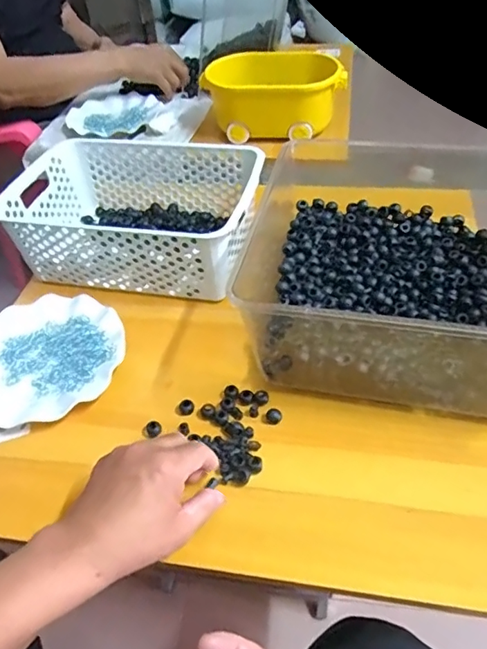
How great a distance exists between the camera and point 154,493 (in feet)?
1.231

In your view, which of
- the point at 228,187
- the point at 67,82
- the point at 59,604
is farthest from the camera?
the point at 67,82

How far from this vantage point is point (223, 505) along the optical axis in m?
0.454

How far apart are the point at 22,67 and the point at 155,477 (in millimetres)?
976

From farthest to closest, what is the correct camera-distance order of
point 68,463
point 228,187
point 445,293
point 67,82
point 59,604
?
point 67,82 → point 228,187 → point 445,293 → point 68,463 → point 59,604

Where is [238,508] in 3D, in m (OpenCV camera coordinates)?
(-0.005, 0.163, 0.455)

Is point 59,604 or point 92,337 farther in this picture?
point 92,337

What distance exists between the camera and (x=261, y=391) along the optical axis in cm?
53.6

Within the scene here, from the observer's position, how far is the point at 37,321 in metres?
0.615

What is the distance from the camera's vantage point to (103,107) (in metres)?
1.054

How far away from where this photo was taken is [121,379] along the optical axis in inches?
22.13

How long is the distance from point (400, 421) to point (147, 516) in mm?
270

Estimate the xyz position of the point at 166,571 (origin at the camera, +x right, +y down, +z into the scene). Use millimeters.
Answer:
(-129, 415, 859)

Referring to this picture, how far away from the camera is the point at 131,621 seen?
0.827m

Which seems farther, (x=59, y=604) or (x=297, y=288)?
(x=297, y=288)

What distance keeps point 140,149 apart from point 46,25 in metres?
0.688

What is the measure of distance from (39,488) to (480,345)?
48.0 centimetres

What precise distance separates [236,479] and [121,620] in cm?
52.3

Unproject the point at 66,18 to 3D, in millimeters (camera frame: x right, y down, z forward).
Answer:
(-452, -780, 1306)

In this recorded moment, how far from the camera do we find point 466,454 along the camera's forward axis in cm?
47.6

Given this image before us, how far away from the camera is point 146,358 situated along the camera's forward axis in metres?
0.585

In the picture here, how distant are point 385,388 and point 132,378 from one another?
0.269 meters

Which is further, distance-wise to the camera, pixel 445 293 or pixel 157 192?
pixel 157 192
